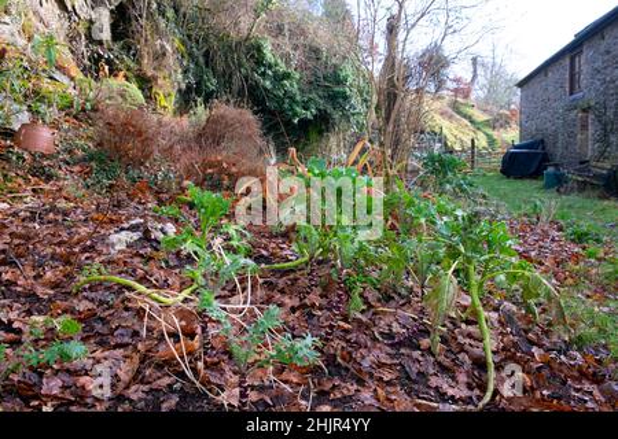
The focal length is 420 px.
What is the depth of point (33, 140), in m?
3.951
